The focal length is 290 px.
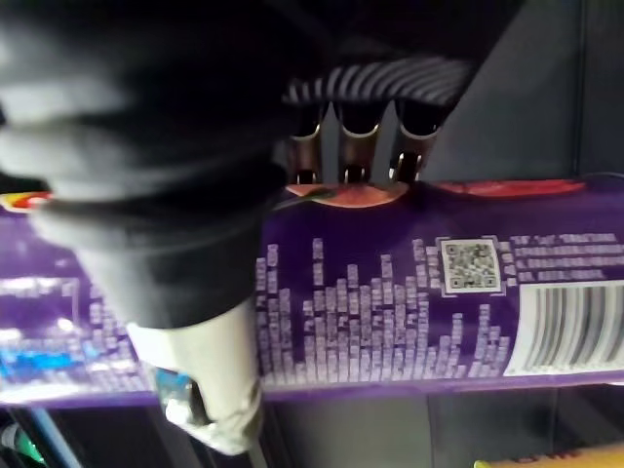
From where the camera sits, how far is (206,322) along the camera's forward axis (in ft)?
0.204

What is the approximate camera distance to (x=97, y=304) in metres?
0.082

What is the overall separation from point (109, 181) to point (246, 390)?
0.190 ft

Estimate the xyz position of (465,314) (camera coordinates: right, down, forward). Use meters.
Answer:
(0.044, 0.019, 0.081)

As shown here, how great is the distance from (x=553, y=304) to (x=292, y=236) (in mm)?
75

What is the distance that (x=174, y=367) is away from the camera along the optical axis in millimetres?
66

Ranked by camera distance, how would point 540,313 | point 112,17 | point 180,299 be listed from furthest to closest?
point 540,313
point 180,299
point 112,17

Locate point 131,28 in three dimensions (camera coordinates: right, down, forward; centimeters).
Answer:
(-2.1, -2.6, 3.5)

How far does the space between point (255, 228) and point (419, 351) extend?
2.32 inches

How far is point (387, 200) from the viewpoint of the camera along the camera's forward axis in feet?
0.306

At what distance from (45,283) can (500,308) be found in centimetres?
12.7

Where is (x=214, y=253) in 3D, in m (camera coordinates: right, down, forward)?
(-0.017, 0.001, 0.054)

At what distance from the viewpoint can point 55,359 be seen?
0.084 meters

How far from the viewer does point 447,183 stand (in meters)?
0.100

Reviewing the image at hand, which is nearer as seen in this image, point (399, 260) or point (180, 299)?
point (180, 299)

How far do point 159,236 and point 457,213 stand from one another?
0.082 meters

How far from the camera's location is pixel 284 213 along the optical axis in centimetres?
9.0

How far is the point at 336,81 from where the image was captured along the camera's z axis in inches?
2.67

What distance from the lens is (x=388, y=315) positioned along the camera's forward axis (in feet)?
0.266

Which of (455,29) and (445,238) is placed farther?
(445,238)

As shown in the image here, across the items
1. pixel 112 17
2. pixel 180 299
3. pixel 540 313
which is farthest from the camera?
pixel 540 313

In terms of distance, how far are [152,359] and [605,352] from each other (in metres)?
0.125

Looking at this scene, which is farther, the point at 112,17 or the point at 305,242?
the point at 305,242
